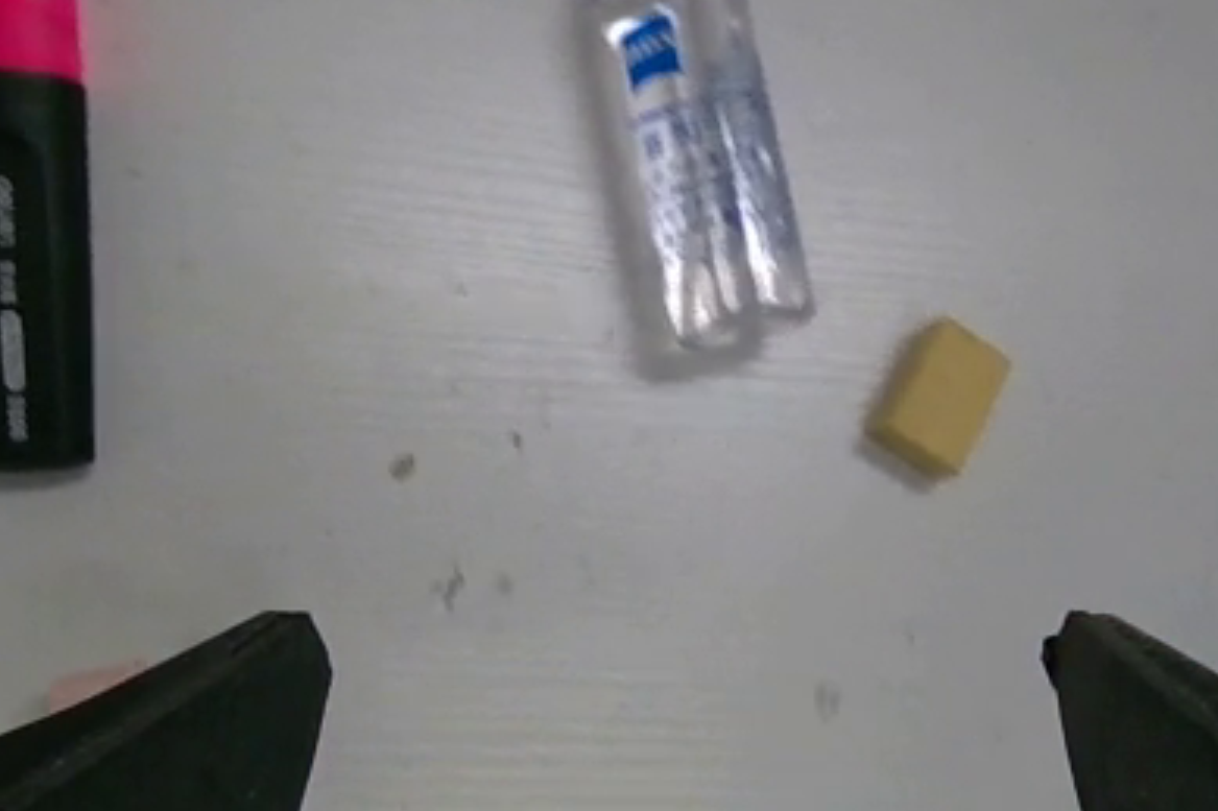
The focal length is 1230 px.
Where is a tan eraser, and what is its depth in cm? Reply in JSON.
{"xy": [937, 396], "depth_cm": 29.0}
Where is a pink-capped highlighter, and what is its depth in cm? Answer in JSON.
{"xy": [4, 236], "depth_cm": 22.0}
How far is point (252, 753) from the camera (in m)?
0.129
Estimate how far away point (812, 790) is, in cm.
28.1
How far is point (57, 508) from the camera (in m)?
0.231
